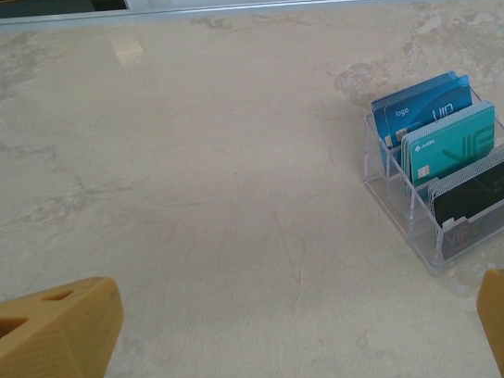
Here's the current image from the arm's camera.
Query: Assuming grippers parked at each side edge of the image and the closer one picks things up, will the right gripper pick up the teal credit card at (458, 140)?
Result: Yes
Query: Scanning the photo from its right edge to its left, does the centre come before or after the teal credit card at (458, 140)?
Result: After
